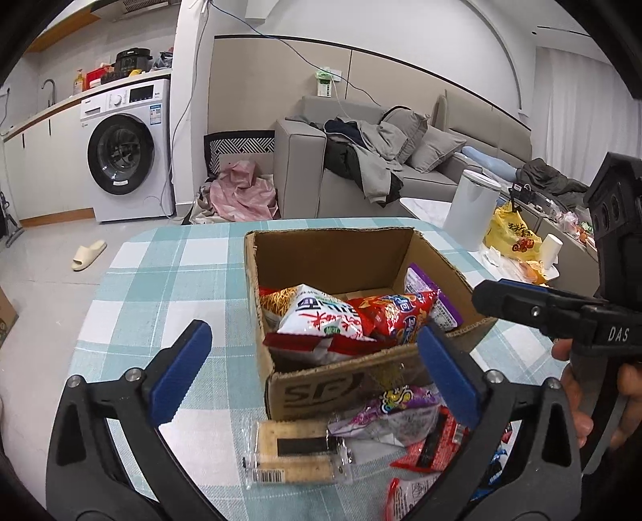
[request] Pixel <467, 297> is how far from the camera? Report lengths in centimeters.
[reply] 27.3 cm
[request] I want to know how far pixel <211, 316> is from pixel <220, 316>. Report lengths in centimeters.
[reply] 1.5 cm
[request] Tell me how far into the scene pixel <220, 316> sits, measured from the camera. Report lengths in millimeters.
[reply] 367 mm
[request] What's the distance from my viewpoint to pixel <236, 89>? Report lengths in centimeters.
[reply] 209.5 cm
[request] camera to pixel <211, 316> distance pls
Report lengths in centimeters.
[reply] 36.2 cm
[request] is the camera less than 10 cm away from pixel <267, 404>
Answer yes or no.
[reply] No
